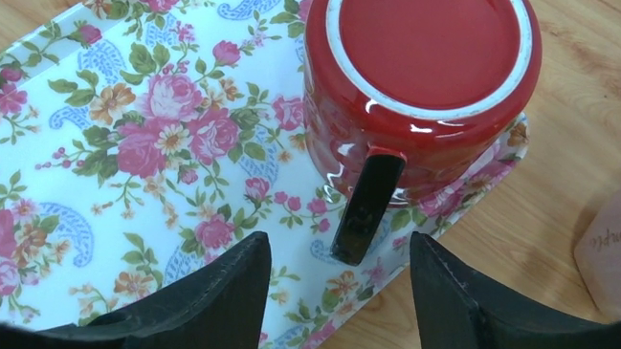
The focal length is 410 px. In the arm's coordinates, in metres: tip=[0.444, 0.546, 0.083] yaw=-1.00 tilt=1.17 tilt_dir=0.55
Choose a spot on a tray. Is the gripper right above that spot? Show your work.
Tray: at (84, 128)
Going straight down, the gripper lands at: (325, 261)
Offset right in the picture ≈ -0.125 m
Offset up in the picture ≈ 0.067 m
Picture right, in the arm's axes = (cos(yaw), sin(yaw)) = (cos(-1.00), sin(-1.00)) = (0.540, -0.841)
Picture up, in the arm's axes = (-sin(yaw), cos(yaw)) = (0.841, 0.540)
Move = offset right × picture right + offset up × picture up = -0.125 × (0.540, -0.841) + 0.067 × (0.841, 0.540) = (-0.011, 0.141) m
New position = tip + move = (0.444, 0.546) + (-0.011, 0.141) = (0.433, 0.687) m
Length of the move = √((-0.011)² + 0.141²) = 0.141 m
Lined up (within 0.02 m)? 0.141 ≥ 0.02, so no
